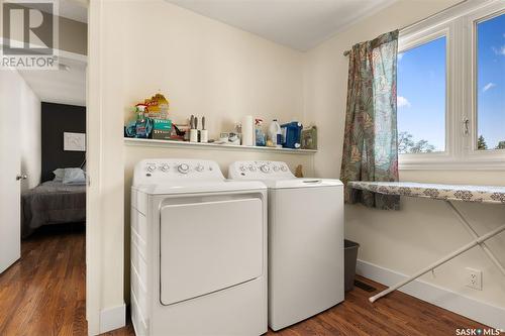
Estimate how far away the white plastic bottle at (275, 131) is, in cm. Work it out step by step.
Endpoints: (274, 119), (275, 146)
Physical size ≈ 28.1 cm
Apparent size = √((275 - 274)² + (146 - 119)²) = 27 px
Focal length ≈ 250 px
Distance from the camera = focal length · physical size / apparent size = 250 · 28.1 / 27 = 260.2 cm
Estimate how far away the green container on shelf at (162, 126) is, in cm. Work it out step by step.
Endpoints: (152, 124), (171, 125)
Physical size ≈ 14.3 cm
Apparent size = √((171 - 152)² + (125 - 124)²) = 19 px
Distance from the camera = focal length · physical size / apparent size = 250 · 14.3 / 19 = 188.2 cm
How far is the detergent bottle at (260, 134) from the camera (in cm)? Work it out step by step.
Endpoints: (259, 118), (260, 146)
Physical size ≈ 27.3 cm
Apparent size = √((260 - 259)² + (146 - 118)²) = 28 px
Distance from the camera = focal length · physical size / apparent size = 250 · 27.3 / 28 = 243.8 cm
